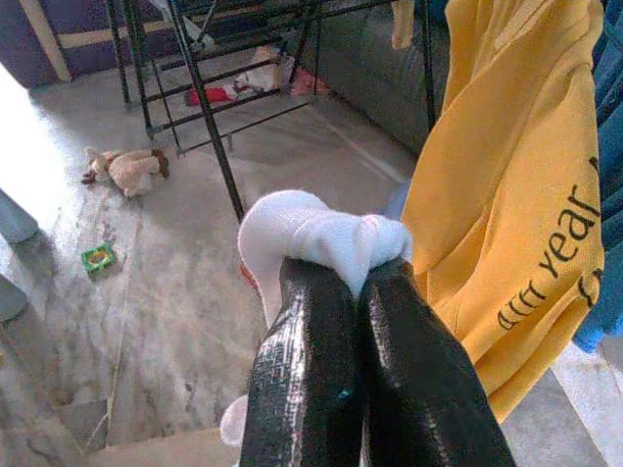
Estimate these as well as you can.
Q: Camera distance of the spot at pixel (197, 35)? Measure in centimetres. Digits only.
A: 68.1
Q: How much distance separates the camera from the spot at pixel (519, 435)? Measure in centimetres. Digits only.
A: 76.2
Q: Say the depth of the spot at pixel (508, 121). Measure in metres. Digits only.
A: 0.342
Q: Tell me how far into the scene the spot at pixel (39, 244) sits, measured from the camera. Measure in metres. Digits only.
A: 1.035
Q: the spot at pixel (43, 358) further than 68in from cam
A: No.
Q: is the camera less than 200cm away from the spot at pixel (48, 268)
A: Yes.
